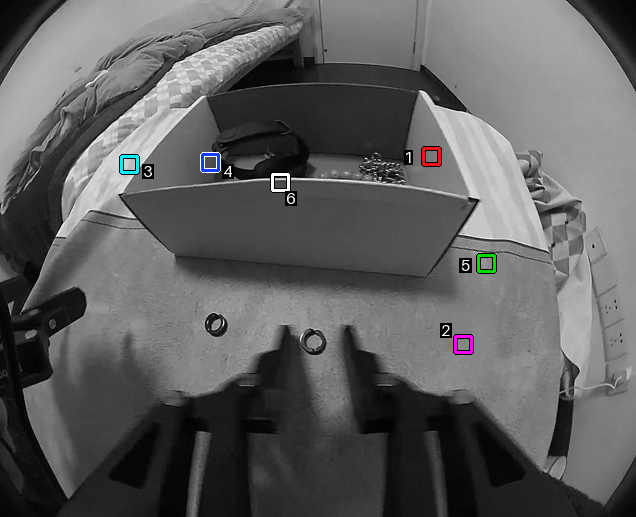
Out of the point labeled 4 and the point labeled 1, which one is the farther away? Probably the point labeled 4.
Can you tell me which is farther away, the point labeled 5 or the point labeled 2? That would be the point labeled 5.
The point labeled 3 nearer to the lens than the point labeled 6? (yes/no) No.
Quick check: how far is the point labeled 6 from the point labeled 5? ~146 millimeters
